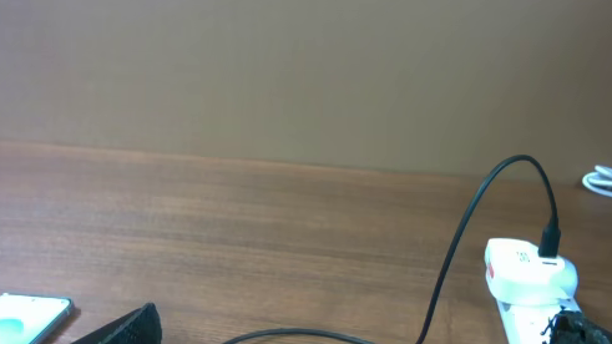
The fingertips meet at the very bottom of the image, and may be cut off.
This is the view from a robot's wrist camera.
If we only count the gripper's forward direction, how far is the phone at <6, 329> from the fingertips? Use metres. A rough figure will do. About 0.16 metres
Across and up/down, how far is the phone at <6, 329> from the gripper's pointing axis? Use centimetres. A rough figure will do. Left by 27 centimetres / down by 16 centimetres
